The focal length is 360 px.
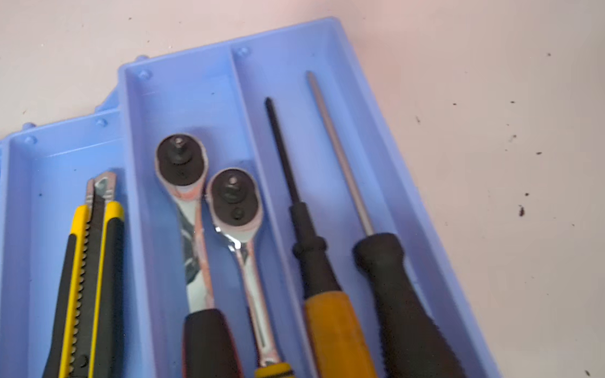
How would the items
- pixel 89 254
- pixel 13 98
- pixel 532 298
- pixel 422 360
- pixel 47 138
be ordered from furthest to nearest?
pixel 13 98 → pixel 532 298 → pixel 47 138 → pixel 89 254 → pixel 422 360

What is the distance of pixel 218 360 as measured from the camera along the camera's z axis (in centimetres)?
13.5

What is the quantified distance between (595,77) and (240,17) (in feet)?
1.06

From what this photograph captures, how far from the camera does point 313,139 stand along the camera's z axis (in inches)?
7.78

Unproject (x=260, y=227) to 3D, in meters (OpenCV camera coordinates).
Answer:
(-0.020, 0.017, 0.164)

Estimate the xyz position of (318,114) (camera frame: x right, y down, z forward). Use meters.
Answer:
(0.006, -0.038, 0.206)

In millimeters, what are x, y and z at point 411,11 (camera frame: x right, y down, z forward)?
(103, -167, 402)

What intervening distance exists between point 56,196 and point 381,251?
0.626 feet

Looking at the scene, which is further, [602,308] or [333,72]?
[602,308]

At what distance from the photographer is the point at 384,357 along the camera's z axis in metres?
0.15

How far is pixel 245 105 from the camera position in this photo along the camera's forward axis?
183mm

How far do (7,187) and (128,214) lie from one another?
0.232 ft

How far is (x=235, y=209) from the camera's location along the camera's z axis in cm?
16.2

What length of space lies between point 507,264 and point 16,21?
1.725 ft

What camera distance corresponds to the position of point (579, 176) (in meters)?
0.34

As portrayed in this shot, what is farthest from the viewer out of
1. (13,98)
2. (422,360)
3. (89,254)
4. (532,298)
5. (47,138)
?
(13,98)

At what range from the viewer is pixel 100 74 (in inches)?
13.35

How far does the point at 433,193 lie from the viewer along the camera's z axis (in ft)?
1.04

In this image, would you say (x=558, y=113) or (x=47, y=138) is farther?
(x=558, y=113)

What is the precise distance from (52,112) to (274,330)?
31.3 cm

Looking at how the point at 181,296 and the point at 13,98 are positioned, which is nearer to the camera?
the point at 181,296

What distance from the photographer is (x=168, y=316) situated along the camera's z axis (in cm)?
15.0

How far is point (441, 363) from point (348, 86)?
0.13 m
